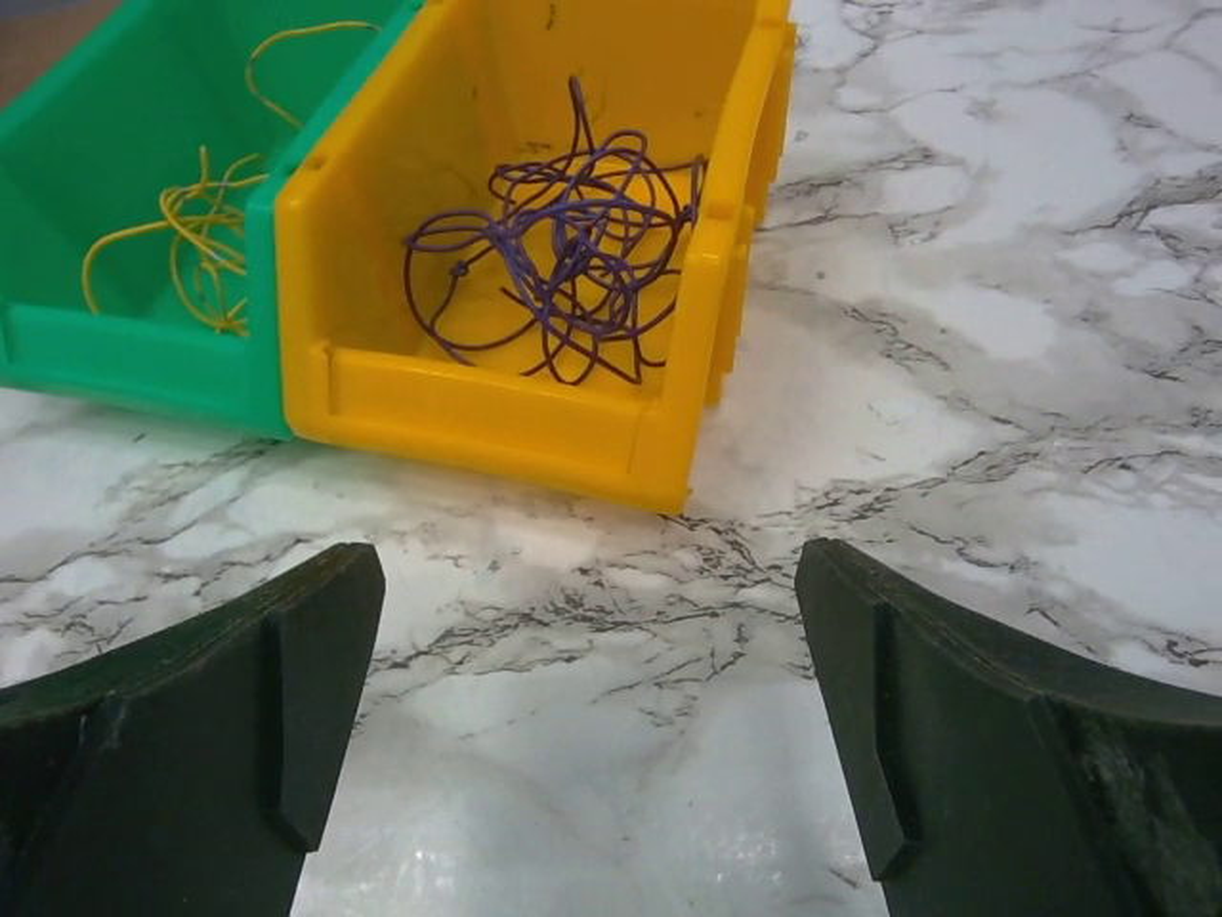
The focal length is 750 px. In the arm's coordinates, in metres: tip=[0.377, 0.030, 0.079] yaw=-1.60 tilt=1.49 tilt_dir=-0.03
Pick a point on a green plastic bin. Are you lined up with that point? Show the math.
Green plastic bin: pixel (111, 128)
Going straight down, the gripper lands at: (617, 675)
Gap right in the image: about -0.174 m
Gap up in the image: about 0.185 m
Image right, in the arm's axes = (cos(yaw), sin(yaw)) = (cos(-1.60), sin(-1.60)) = (-0.029, -1.000)
Image up, in the arm's axes = (-sin(yaw), cos(yaw)) = (1.000, -0.029)
Move = gap right * image right + gap up * image up = -0.174 * (-0.029, -1.000) + 0.185 * (1.000, -0.029) = (0.190, 0.169) m
Target = tip + move = (0.377, 0.030) + (0.190, 0.169) = (0.567, 0.199) m
Length of the move = sqrt(0.190^2 + 0.169^2) = 0.254 m
Lined up (within 0.02 m)? 0.254 >= 0.02, so no
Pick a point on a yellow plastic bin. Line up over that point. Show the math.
Yellow plastic bin: pixel (468, 96)
Going straight down, the gripper lands at: (617, 675)
Gap right in the image: about -0.046 m
Gap up in the image: about 0.196 m
Image right, in the arm's axes = (cos(yaw), sin(yaw)) = (cos(-1.60), sin(-1.60)) = (-0.029, -1.000)
Image up, in the arm's axes = (-sin(yaw), cos(yaw)) = (1.000, -0.029)
Move = gap right * image right + gap up * image up = -0.046 * (-0.029, -1.000) + 0.196 * (1.000, -0.029) = (0.197, 0.040) m
Target = tip + move = (0.377, 0.030) + (0.197, 0.040) = (0.574, 0.070) m
Length of the move = sqrt(0.197^2 + 0.040^2) = 0.201 m
Lined up before moving (within 0.02 m)? 0.201 >= 0.02, so no
